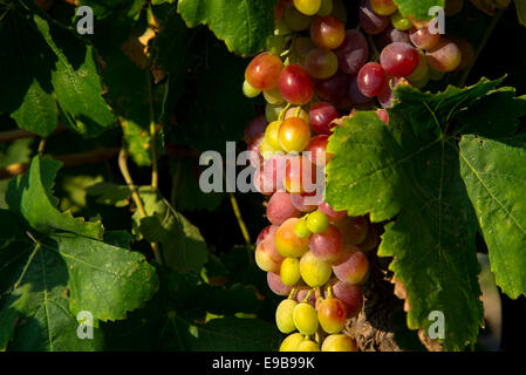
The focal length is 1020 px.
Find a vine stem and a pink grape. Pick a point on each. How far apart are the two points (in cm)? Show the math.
Vine stem: pixel (152, 136), depth ≈ 63.7 cm
Pink grape: pixel (353, 52), depth ≈ 50.8 cm
Difference across the image ≈ 11.9 cm
Depth difference = 63.7 - 50.8 = 12.9 cm
Straight-line distance = √(difference across the image² + depth difference²) = √(11.9² + 12.9²) = 17.6 cm
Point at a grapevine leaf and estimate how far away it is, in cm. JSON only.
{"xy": [76, 80], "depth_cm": 57.5}
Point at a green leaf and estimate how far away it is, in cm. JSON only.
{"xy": [419, 197], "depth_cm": 49.0}
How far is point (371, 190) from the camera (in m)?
0.473
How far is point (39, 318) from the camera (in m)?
0.556
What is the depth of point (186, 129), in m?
0.619
